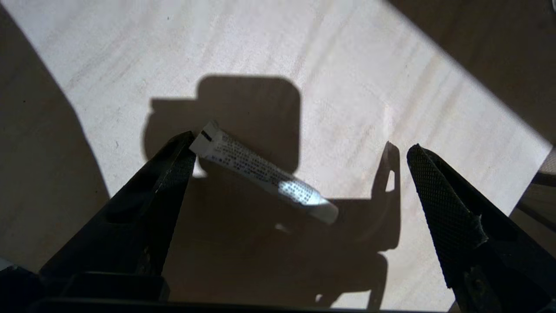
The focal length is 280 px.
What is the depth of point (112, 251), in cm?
6.5
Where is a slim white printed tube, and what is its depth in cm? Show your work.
Pixel: (265, 178)
Edges: (198, 134), (333, 222)
Size in the image = √((333 - 198)² + (222 - 134)²) = 161 px
Physical size ≈ 7.9 cm
Depth = focal length · physical size / size in the image = 280 · 7.9 / 161 = 13.7 cm
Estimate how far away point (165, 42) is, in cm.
12.3
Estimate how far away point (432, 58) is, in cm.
14.5
